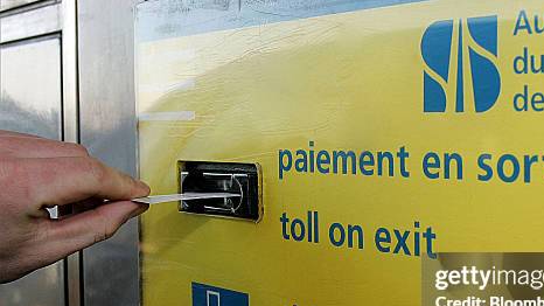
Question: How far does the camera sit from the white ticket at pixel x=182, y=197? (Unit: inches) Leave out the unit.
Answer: 34.1

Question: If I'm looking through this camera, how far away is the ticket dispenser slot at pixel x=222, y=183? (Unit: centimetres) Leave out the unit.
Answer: 90.8

